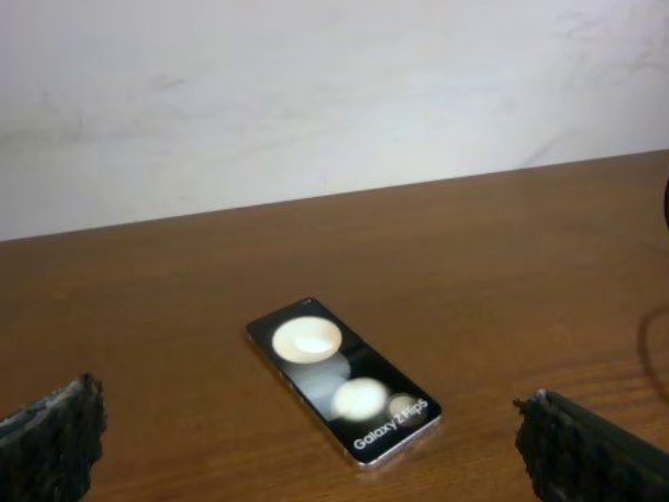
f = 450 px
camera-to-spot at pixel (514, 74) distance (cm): 61.5
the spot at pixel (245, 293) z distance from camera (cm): 43.7
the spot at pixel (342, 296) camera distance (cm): 42.5
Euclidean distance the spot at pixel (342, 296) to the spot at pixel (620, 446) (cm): 35.6
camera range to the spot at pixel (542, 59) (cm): 61.4
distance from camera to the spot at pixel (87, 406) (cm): 8.8
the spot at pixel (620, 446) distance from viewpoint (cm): 7.1
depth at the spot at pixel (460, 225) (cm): 53.7
